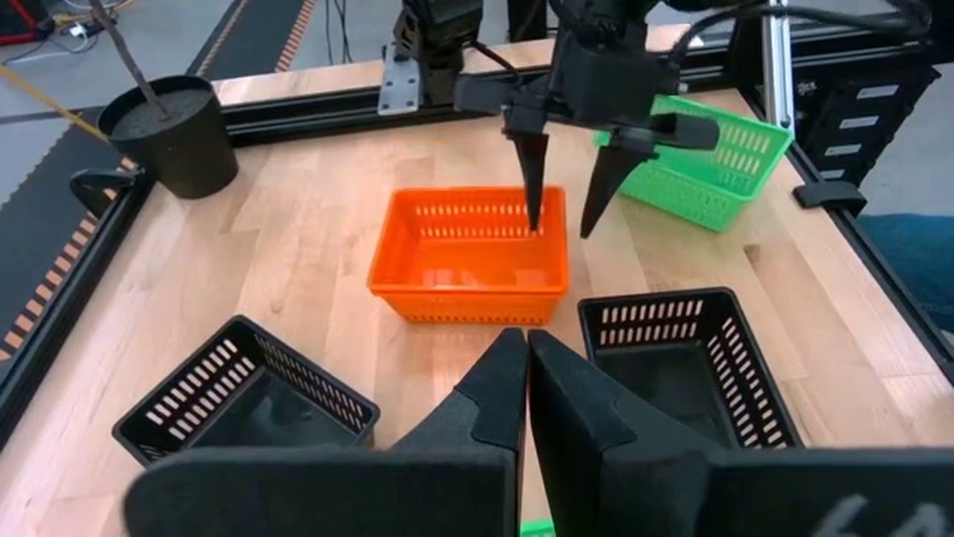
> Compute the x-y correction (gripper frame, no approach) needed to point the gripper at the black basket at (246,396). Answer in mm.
left by 201 mm, down by 171 mm
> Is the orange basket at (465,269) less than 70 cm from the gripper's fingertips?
yes
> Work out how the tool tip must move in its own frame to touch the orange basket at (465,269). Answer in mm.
left by 26 mm, down by 95 mm, forward by 326 mm
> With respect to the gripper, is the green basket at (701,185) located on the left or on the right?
right
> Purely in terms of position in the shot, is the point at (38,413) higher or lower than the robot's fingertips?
lower
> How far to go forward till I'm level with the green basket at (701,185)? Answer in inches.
13.0 in
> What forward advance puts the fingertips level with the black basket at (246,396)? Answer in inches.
9.2 in
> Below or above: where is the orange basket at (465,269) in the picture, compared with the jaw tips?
above
